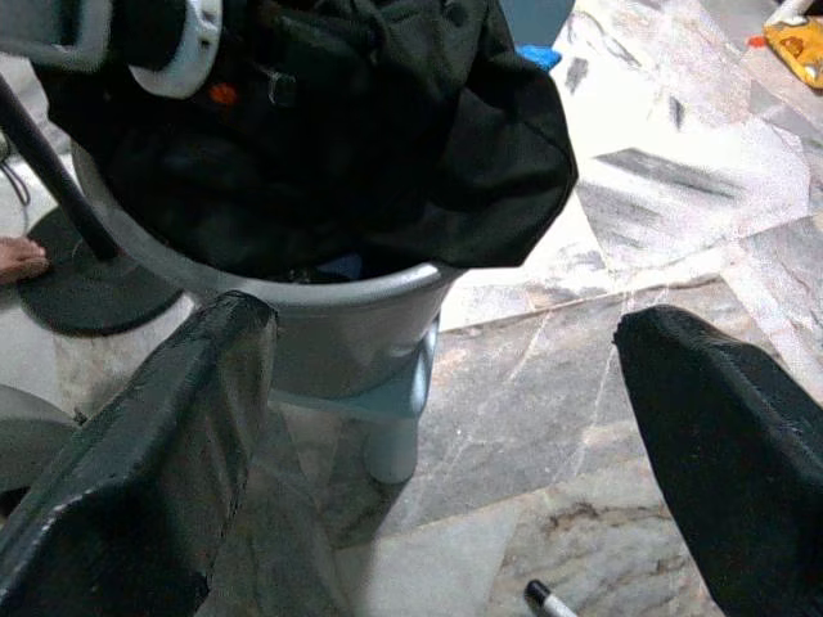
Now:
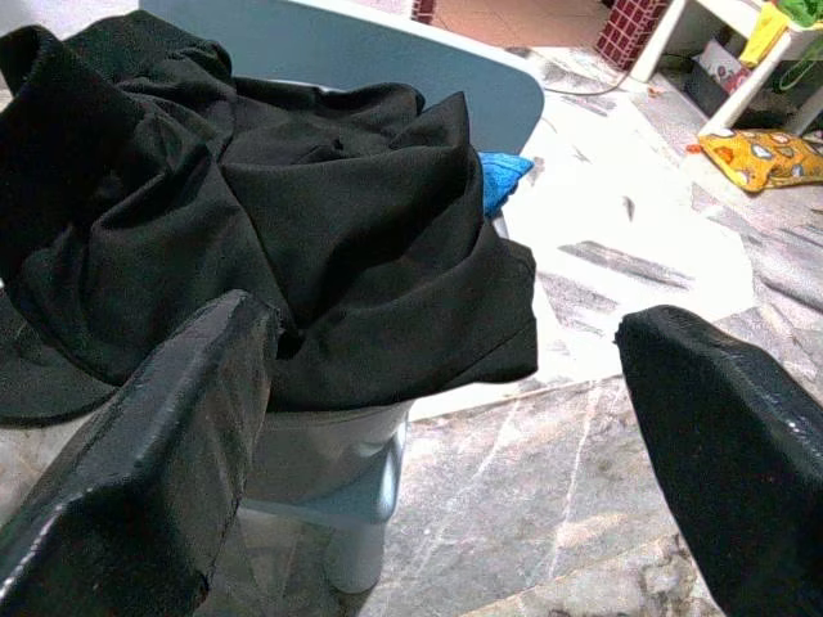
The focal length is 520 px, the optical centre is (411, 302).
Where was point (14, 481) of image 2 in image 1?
[86, 382]
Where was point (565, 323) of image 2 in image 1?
[600, 234]
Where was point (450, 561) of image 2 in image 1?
[481, 458]
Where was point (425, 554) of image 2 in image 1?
[456, 452]
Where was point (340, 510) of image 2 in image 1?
[374, 407]
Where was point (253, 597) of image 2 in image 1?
[301, 484]
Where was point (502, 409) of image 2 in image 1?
[533, 320]
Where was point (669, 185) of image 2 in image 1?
[724, 85]
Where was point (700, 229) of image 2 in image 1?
[755, 133]
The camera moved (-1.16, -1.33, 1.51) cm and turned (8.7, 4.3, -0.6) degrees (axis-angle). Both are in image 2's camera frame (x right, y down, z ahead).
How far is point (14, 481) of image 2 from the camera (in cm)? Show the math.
In image 1: (86, 382)
Lens distortion: small
With the camera's turn undone = (86, 382) rotated by (-8.7, -4.3, 0.6) degrees = (14, 468)
Disparity in y = 468 - 481 = -13 px
Pixels from centre = 468 - 302 = 166 px
Depth = (focal length * move down - pixels from centre * move ahead) / disparity = (520 * (-1.33) - 166 * 1.51) / (-13) = (-691.6 - 250.66) / (-13) = -942.26 / (-13) = 72.5 cm
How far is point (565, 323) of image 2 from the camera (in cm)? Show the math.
In image 1: (600, 234)
Lens distortion: small
With the camera's turn undone = (600, 234) rotated by (-8.7, -4.3, 0.6) degrees = (556, 316)
Disparity in x = 556 - 565 = -9 px, too small to triangulate
Estimated depth ≈ 106.4 cm
